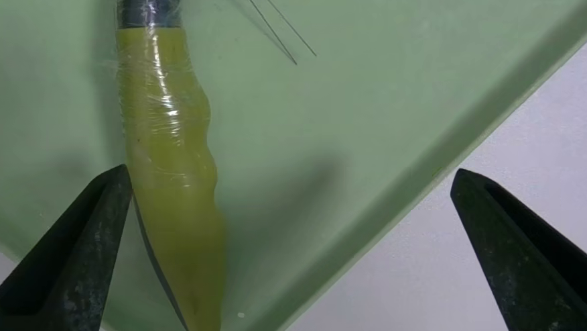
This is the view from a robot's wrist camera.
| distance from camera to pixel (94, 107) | 15.6 cm |
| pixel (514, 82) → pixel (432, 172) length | 4.6 cm |
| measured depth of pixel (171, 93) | 13.0 cm |
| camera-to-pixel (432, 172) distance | 17.6 cm |
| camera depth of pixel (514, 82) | 17.6 cm |
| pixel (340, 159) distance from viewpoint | 17.3 cm |
